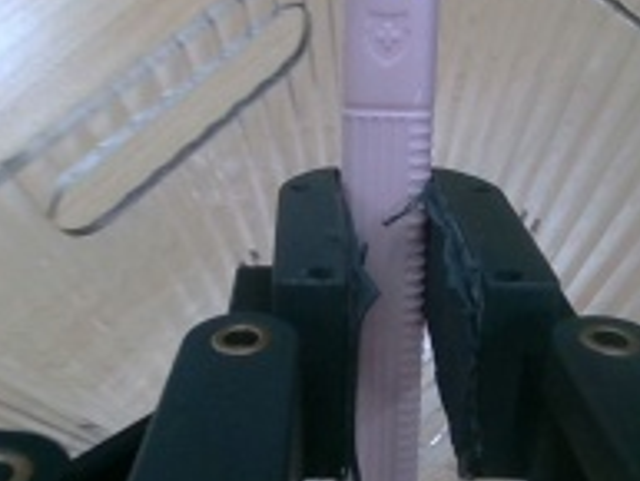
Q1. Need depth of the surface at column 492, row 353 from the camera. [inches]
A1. around 3.2 in

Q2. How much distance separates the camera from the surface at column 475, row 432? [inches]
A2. around 3.3 in

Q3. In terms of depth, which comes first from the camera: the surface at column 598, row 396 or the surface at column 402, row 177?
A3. the surface at column 598, row 396

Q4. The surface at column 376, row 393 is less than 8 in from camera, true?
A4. yep

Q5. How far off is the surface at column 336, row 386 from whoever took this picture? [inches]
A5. around 3.2 in

